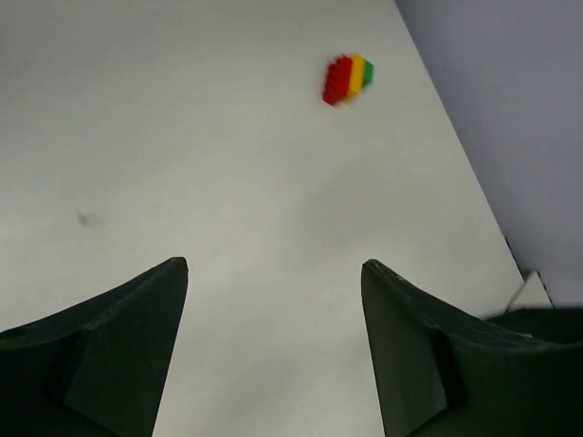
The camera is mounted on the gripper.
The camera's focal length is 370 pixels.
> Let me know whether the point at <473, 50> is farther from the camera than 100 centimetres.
no
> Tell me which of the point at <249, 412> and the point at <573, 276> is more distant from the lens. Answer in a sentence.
Given the point at <249, 412> and the point at <573, 276>, the farther one from the lens is the point at <573, 276>.
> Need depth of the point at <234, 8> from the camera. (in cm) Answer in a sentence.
Relative to the camera, the point at <234, 8> sits at a depth of 47.2 centimetres.
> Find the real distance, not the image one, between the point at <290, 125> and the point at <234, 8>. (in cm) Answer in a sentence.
As the crow flies, the point at <290, 125> to the point at <234, 8> is 16.5 centimetres.
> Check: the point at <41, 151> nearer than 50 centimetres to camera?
yes
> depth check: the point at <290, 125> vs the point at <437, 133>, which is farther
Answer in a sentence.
Given the point at <290, 125> and the point at <437, 133>, the farther one from the lens is the point at <437, 133>.
